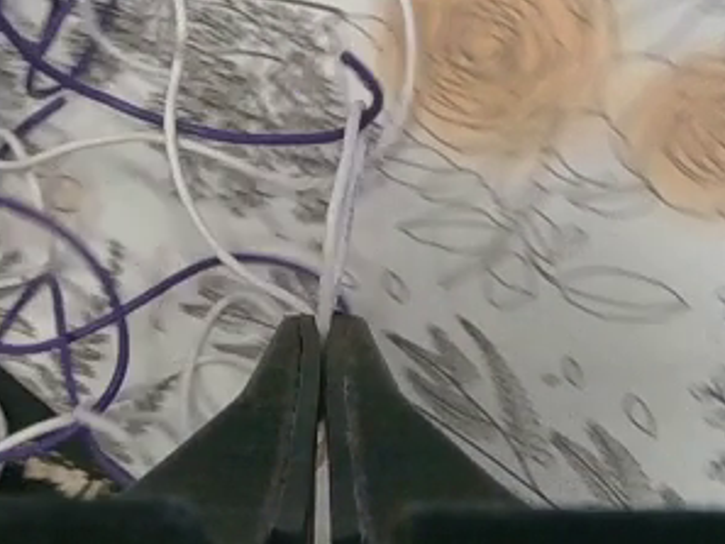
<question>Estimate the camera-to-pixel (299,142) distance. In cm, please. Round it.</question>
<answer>18 centimeters</answer>
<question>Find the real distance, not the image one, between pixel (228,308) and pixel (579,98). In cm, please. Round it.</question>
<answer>8 centimeters</answer>
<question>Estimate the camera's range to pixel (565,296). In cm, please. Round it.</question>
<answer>17 centimeters</answer>
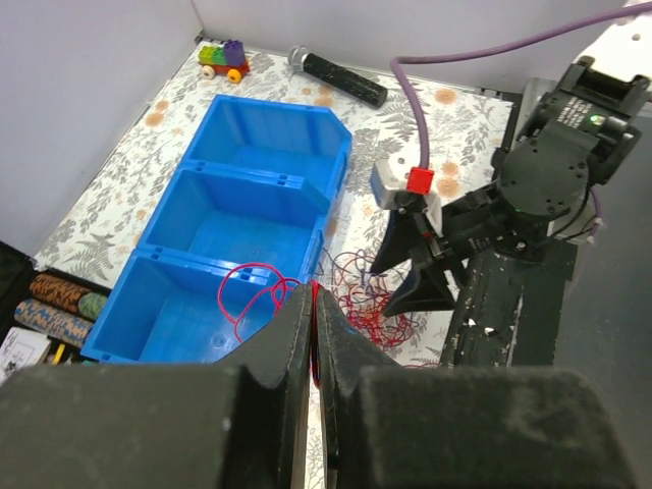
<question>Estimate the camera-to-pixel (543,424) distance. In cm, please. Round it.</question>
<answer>3 centimeters</answer>
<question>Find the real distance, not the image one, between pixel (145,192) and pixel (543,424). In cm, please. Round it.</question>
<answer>80 centimeters</answer>
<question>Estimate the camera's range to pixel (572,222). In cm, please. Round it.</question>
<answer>57 centimeters</answer>
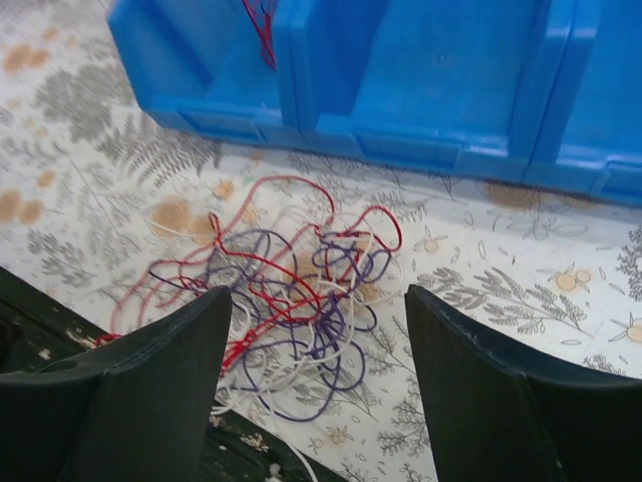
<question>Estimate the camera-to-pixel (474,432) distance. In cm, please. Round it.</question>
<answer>8 centimeters</answer>
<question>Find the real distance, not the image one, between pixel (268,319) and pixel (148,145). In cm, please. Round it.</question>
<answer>22 centimeters</answer>
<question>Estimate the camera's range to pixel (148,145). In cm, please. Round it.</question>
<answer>39 centimeters</answer>
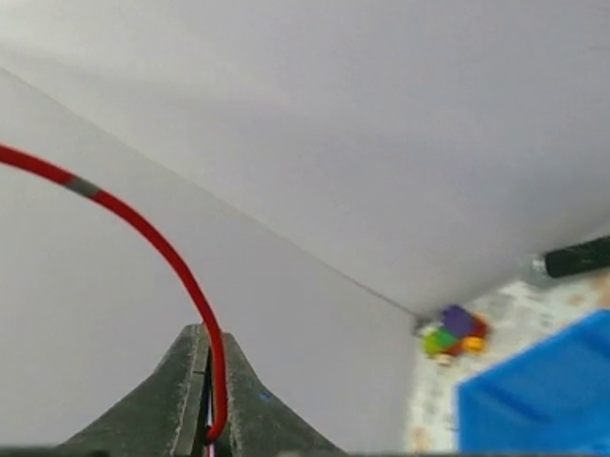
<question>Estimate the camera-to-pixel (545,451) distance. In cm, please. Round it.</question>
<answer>76 centimeters</answer>
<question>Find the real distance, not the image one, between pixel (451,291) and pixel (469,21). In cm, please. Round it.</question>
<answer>49 centimeters</answer>
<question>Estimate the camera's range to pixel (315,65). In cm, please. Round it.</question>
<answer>85 centimeters</answer>
